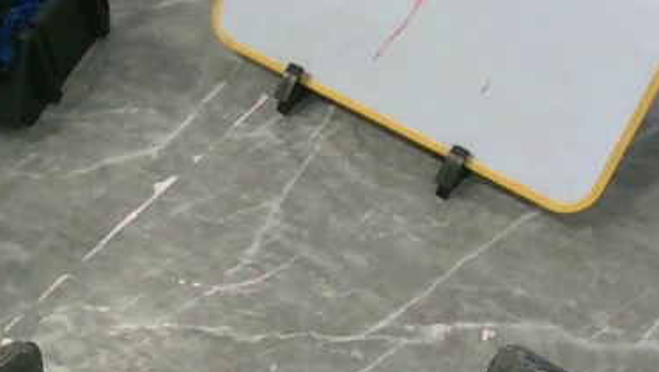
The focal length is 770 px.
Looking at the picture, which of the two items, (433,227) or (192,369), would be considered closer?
(192,369)

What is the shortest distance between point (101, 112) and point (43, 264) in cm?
15.6

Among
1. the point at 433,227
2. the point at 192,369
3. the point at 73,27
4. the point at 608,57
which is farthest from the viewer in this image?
the point at 73,27

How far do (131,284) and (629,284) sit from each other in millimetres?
343

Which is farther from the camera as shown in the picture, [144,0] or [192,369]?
[144,0]

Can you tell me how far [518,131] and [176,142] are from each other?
0.860 feet

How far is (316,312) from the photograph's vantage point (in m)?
0.512

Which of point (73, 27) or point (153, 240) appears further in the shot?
point (73, 27)

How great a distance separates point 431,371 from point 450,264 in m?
0.086

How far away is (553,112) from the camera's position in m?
0.537

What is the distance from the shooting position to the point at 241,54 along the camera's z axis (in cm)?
66.0

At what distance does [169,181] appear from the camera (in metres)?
0.588

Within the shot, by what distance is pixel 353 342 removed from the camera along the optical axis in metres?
0.497

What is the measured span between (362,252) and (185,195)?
14.2 centimetres

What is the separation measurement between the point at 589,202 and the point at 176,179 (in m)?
0.300

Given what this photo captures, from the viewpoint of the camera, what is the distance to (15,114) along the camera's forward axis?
58.8cm

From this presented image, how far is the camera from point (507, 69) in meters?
0.550

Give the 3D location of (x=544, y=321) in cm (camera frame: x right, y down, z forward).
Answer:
(14.2, 9.0, 51.0)

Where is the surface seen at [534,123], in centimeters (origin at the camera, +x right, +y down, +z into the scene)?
(14.0, -4.2, 54.4)

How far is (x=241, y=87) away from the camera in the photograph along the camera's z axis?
66.0 cm

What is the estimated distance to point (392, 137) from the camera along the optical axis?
0.622 meters

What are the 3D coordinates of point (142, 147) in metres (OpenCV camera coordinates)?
(-0.149, -0.030, 0.611)

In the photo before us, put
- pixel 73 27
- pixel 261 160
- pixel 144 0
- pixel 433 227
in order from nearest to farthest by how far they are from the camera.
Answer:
pixel 433 227 → pixel 261 160 → pixel 73 27 → pixel 144 0
